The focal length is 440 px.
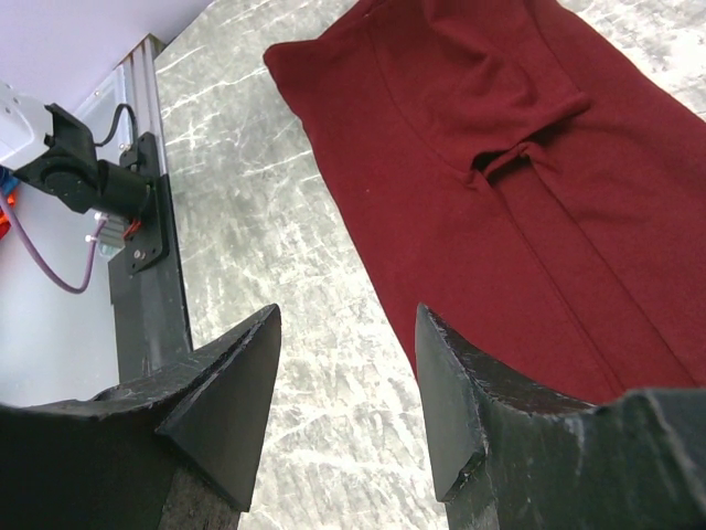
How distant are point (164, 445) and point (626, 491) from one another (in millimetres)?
60

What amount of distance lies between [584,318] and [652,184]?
95mm

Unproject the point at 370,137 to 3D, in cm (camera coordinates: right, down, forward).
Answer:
(0.8, -11.4, 39.5)

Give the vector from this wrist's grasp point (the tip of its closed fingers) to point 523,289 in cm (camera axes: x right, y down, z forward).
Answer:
(11.8, 0.0, 15.2)

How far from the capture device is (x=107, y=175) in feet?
1.660

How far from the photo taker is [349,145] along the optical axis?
1.325 feet

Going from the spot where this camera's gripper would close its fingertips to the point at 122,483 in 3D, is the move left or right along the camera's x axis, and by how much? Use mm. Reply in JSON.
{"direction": "left", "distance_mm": 27}

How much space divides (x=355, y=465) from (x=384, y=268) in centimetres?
15.7

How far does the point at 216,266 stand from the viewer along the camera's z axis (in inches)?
18.73

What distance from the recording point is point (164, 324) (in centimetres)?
49.3

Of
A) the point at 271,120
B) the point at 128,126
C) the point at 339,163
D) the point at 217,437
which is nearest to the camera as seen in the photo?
the point at 217,437

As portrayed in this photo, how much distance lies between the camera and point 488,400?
0.070 meters

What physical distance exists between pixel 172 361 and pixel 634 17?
1.702 feet

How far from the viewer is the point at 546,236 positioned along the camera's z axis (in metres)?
0.302

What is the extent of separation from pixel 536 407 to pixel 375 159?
34.2 centimetres

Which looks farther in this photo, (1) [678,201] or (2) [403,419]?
(2) [403,419]

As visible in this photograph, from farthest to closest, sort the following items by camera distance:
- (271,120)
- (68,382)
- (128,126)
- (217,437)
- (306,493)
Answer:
(128,126)
(68,382)
(271,120)
(306,493)
(217,437)

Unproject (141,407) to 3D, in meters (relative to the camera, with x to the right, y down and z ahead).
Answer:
(-0.032, 0.021, 0.063)

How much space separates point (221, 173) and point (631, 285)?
42.7cm

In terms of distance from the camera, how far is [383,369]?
34.5cm

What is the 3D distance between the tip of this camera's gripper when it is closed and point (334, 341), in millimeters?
231

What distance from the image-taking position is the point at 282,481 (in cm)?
36.9

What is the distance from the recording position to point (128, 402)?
0.225 ft

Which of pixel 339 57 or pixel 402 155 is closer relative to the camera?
pixel 402 155

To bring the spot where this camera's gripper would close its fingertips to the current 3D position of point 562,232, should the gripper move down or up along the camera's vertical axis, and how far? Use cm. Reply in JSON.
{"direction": "up", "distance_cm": 3.9}

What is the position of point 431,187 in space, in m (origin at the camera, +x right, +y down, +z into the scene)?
(0.057, -0.061, 0.353)

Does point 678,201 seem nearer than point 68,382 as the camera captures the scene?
Yes
